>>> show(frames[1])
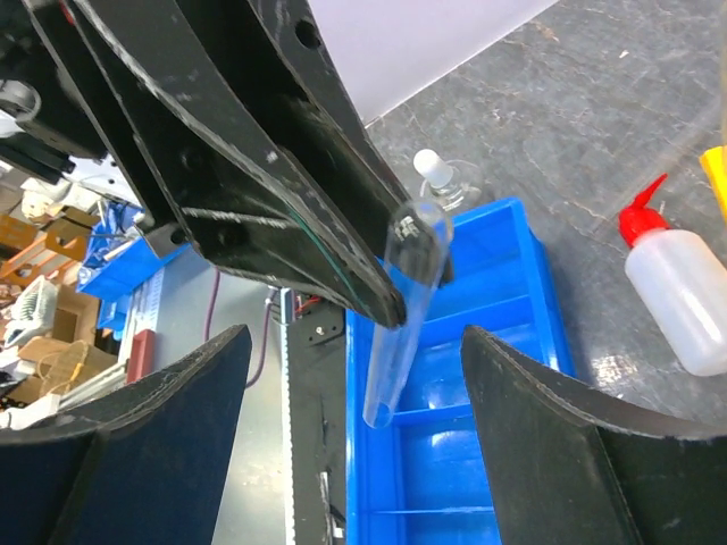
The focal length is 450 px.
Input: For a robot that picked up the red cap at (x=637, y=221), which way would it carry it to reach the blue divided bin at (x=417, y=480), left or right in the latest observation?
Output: Left
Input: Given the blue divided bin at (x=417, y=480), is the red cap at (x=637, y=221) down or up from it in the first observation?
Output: Up
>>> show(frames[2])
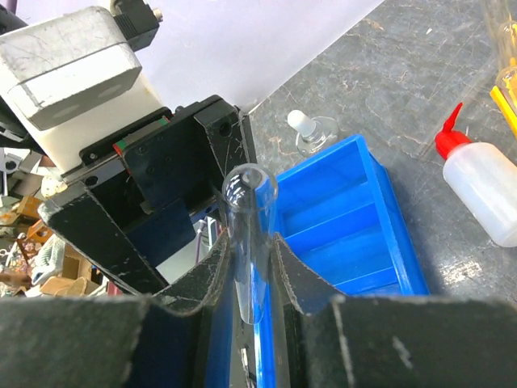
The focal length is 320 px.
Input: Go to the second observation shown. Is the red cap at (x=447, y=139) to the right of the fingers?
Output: Yes
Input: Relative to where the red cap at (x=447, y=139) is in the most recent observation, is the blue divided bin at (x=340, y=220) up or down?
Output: Down
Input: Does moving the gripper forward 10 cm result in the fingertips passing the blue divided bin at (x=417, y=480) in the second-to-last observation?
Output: Yes
